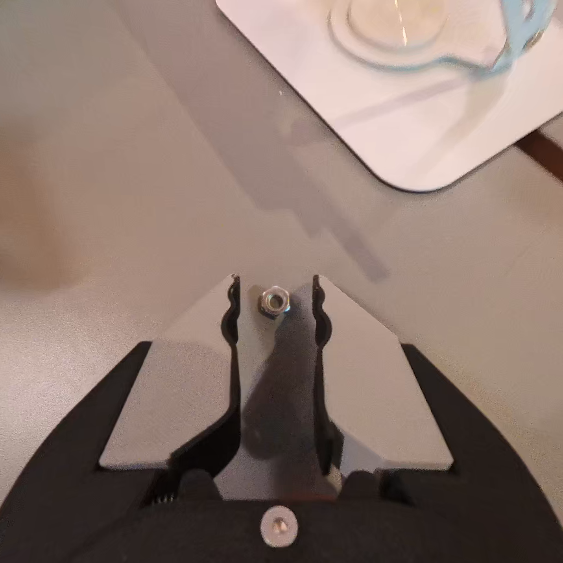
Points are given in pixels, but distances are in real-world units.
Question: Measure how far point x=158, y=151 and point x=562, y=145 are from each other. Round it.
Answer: 9 inches

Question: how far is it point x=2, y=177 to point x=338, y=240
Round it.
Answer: 8 inches

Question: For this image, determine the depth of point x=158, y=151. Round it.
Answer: 8 inches

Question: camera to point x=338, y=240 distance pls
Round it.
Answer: 7 inches

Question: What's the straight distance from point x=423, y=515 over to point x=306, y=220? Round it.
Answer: 6 inches

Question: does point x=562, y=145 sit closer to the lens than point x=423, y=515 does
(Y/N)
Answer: N

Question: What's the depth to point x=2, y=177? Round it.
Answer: 8 inches

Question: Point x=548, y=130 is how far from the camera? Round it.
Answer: 8 inches

